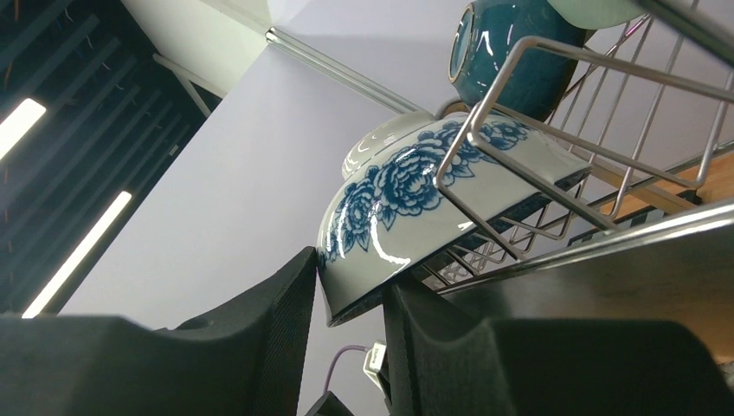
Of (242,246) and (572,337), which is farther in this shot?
(242,246)

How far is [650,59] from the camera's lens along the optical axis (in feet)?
1.688

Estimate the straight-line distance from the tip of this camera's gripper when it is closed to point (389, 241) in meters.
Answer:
0.044

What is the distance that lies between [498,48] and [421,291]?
22.3cm

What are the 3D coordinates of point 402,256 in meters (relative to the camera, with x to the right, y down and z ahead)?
(0.011, 0.014, 0.105)

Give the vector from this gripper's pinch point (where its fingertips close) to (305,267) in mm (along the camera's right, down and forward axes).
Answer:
(-13, 0, -30)

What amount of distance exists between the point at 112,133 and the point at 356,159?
2490mm

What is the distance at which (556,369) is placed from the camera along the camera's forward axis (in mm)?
31

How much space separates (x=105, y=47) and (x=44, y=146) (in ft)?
1.916

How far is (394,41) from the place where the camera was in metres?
0.823

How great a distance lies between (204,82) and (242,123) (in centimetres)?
127.2

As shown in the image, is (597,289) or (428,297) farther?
(428,297)

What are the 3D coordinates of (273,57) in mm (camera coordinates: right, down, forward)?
(-232, -379, 950)

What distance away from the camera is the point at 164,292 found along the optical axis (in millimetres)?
821

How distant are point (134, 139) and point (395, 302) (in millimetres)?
2644

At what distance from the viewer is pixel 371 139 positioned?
149mm

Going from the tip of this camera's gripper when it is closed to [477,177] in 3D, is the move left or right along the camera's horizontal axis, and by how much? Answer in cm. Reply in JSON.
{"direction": "right", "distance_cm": 3.7}

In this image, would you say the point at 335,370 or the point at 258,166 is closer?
the point at 335,370

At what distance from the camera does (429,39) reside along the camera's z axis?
778 millimetres

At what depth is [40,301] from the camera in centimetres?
223.6

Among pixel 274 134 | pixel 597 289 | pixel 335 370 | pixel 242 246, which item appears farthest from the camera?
pixel 274 134

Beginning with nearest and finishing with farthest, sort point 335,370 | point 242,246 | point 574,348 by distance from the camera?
point 574,348 → point 335,370 → point 242,246

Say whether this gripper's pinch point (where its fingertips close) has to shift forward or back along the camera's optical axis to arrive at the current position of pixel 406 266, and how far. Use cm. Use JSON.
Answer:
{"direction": "back", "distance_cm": 4.6}

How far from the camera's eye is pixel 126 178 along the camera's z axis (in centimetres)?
238.2

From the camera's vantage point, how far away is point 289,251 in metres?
0.858

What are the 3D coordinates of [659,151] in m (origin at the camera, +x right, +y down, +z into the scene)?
(0.515, -0.095, 0.642)

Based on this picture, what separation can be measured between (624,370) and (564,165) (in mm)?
89
